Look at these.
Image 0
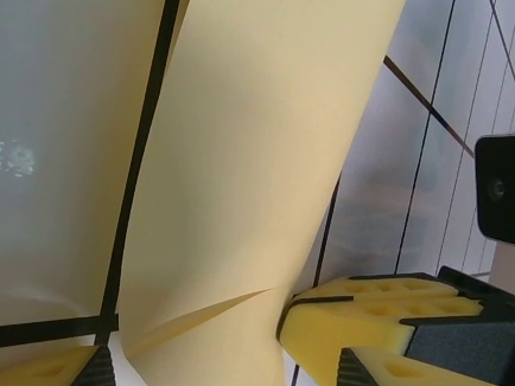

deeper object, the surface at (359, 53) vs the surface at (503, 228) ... the surface at (503, 228)
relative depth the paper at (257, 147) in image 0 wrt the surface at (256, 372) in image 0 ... -2.4 cm
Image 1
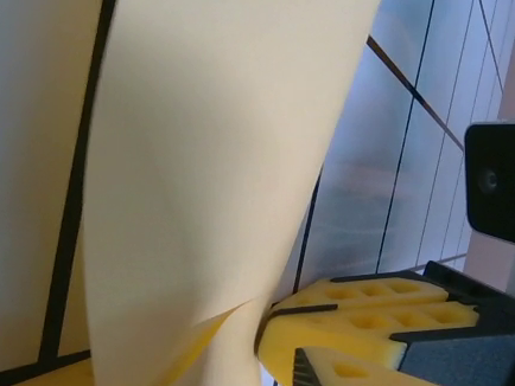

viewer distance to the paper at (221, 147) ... 9.6 cm
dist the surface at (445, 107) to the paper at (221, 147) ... 26.6 cm
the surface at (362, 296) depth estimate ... 16.0 cm
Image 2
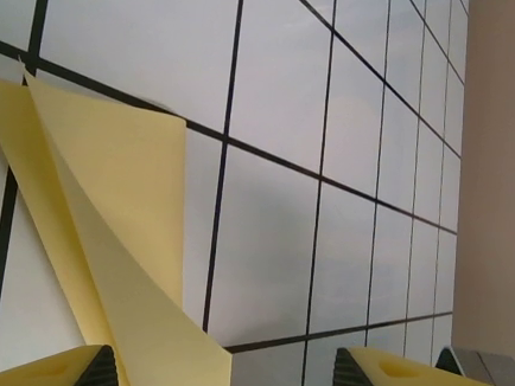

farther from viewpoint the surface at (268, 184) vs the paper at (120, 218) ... the surface at (268, 184)
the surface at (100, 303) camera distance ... 15.9 cm
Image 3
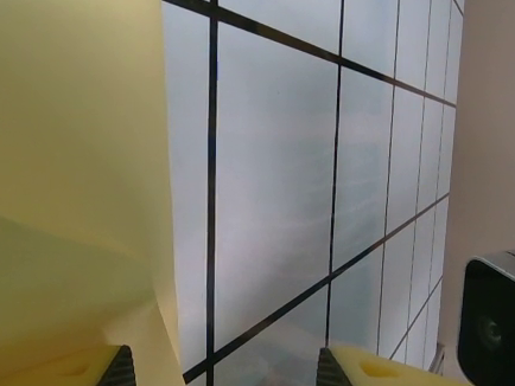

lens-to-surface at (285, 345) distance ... 18.6 cm
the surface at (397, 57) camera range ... 30.4 cm
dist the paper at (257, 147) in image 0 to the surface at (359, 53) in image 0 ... 4.5 cm
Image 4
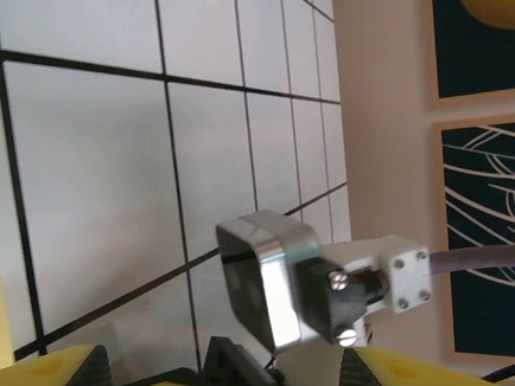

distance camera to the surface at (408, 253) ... 15.5 cm
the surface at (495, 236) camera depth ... 62.9 cm
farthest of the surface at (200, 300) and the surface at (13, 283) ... the surface at (200, 300)
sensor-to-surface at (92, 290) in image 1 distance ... 7.5 cm
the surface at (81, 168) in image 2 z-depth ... 15.6 cm
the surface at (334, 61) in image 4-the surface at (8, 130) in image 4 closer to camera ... the surface at (8, 130) in image 4
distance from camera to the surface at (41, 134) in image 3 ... 7.7 cm
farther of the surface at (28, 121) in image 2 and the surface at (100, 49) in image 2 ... the surface at (100, 49) in image 2
